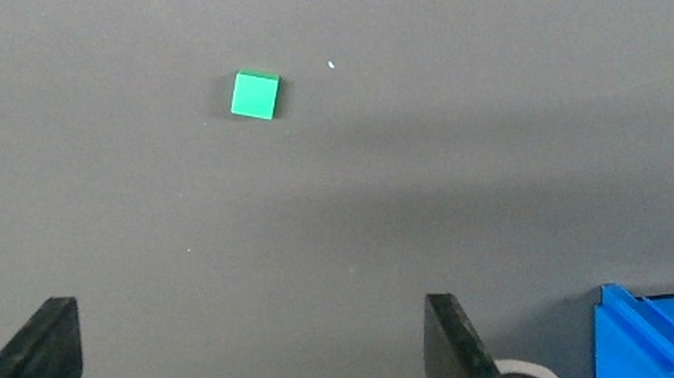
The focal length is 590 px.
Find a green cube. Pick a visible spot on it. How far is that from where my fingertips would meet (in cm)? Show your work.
Where the fingertips would meet: at (254, 335), depth ≈ 16.4 cm
Green cube: at (253, 90), depth ≈ 51.8 cm
Ahead = object depth - fingertip depth = 51.8 - 16.4 = 35.4 cm
Right of the fingertips ≈ -2.2 cm
Down from the fingertips ≈ -8.1 cm
Total distance = sqrt(ahead^2 + right^2 + down^2) = sqrt(35.4^2 + (-2.2)^2 + (-8.1)^2) = 36.4 cm
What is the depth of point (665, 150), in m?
0.552
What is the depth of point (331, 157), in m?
0.552
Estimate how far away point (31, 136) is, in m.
0.545
